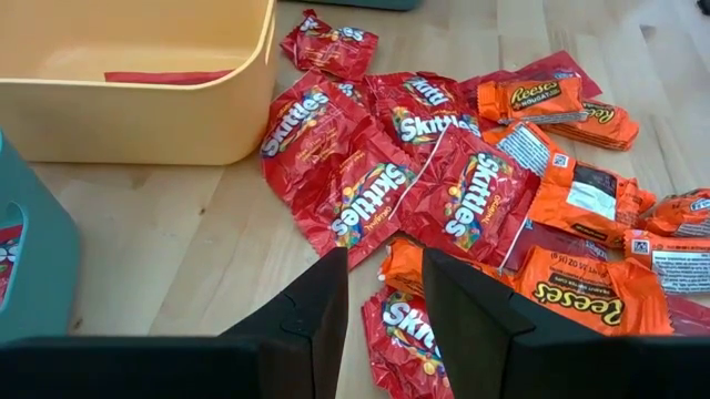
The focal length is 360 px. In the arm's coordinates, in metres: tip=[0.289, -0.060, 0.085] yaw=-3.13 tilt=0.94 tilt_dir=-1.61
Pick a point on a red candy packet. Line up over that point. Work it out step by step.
Red candy packet: at (403, 349)
Going straight down, the gripper lands at: (366, 336)
Error right in the picture ≈ 0.017 m
Error up in the picture ≈ -0.007 m
Picture right, in the arm's axes = (cos(yaw), sin(yaw)) = (cos(-3.13), sin(-3.13)) = (-1.000, -0.012)
Picture up, in the arm's axes = (-sin(yaw), cos(yaw)) = (0.012, -1.000)
Move = error right * picture right + error up * picture up = 0.017 * (-1.000, -0.012) + (-0.007) * (0.012, -1.000) = (-0.017, 0.007) m
Target = tip + move = (0.289, -0.060) + (-0.017, 0.007) = (0.272, -0.053) m
Distance to move = sqrt((-0.017)^2 + 0.007^2) = 0.018 m
Lined up before the move (within 0.02 m)? 0.018 < 0.02, so yes
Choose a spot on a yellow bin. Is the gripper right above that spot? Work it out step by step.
Yellow bin: at (74, 118)
Going straight down, the gripper lands at: (366, 336)
Error right in the picture ≈ -0.156 m
Error up in the picture ≈ 0.094 m
Picture right, in the arm's axes = (cos(yaw), sin(yaw)) = (cos(-3.13), sin(-3.13)) = (-1.000, -0.012)
Picture up, in the arm's axes = (-sin(yaw), cos(yaw)) = (0.012, -1.000)
Move = error right * picture right + error up * picture up = -0.156 * (-1.000, -0.012) + 0.094 * (0.012, -1.000) = (0.157, -0.092) m
Target = tip + move = (0.289, -0.060) + (0.157, -0.092) = (0.446, -0.152) m
Distance to move = sqrt(0.157^2 + (-0.092)^2) = 0.182 m
Lined up (within 0.02 m)? 0.182 >= 0.02, so no
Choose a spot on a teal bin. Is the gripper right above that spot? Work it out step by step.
Teal bin: at (36, 308)
Going straight down, the gripper lands at: (366, 336)
Error right in the picture ≈ -0.147 m
Error up in the picture ≈ 0.003 m
Picture right, in the arm's axes = (cos(yaw), sin(yaw)) = (cos(-3.13), sin(-3.13)) = (-1.000, -0.012)
Picture up, in the arm's axes = (-sin(yaw), cos(yaw)) = (0.012, -1.000)
Move = error right * picture right + error up * picture up = -0.147 * (-1.000, -0.012) + 0.003 * (0.012, -1.000) = (0.147, -0.001) m
Target = tip + move = (0.289, -0.060) + (0.147, -0.001) = (0.436, -0.061) m
Distance to move = sqrt(0.147^2 + (-0.001)^2) = 0.147 m
Lined up (within 0.02 m)? 0.147 >= 0.02, so no
